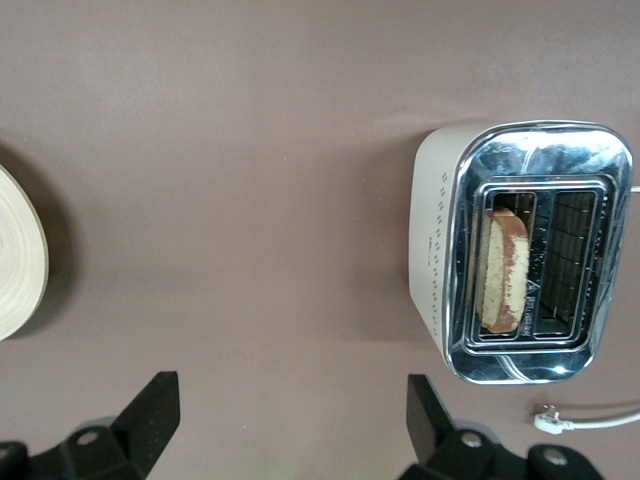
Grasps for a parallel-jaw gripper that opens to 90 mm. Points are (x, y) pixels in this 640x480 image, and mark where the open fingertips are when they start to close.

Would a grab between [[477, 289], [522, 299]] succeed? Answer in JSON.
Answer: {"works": true}

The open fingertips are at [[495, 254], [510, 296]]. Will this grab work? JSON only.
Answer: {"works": false, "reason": "too_narrow"}

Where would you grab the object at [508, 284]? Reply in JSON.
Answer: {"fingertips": [[472, 251], [533, 286]]}

